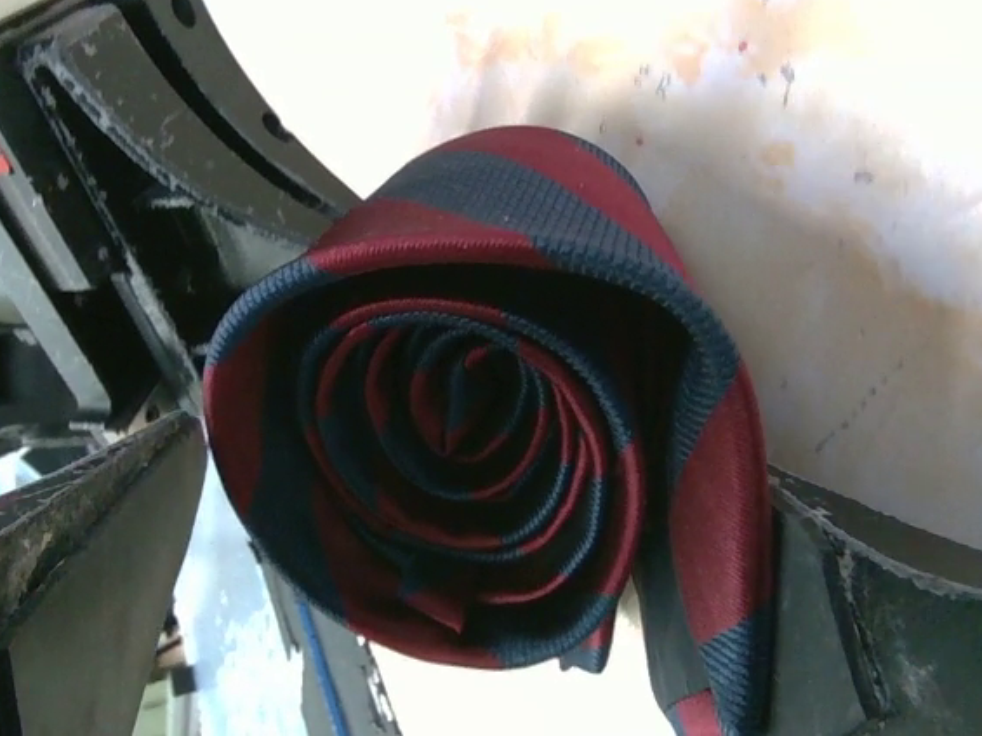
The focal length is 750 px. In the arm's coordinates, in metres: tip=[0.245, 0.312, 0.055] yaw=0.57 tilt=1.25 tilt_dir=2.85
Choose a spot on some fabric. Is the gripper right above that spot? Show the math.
Fabric: pixel (480, 397)
Spot straight below the gripper: (427, 426)
Gap right in the image ≈ 0.007 m
Gap up in the image ≈ 0.006 m
Image right, in the arm's axes = (cos(yaw), sin(yaw)) = (cos(0.57), sin(0.57)) = (0.842, 0.540)
Image up, in the arm's axes = (-sin(yaw), cos(yaw)) = (-0.540, 0.842)
Move = gap right · image right + gap up · image up = 0.007 · (0.842, 0.540) + 0.006 · (-0.540, 0.842) = (0.003, 0.009) m
New position = tip + move = (0.245, 0.312) + (0.003, 0.009) = (0.248, 0.321) m
Distance to move = √(0.003² + 0.009²) = 0.009 m
Lined up (within 0.02 m)? 0.009 < 0.02, so yes
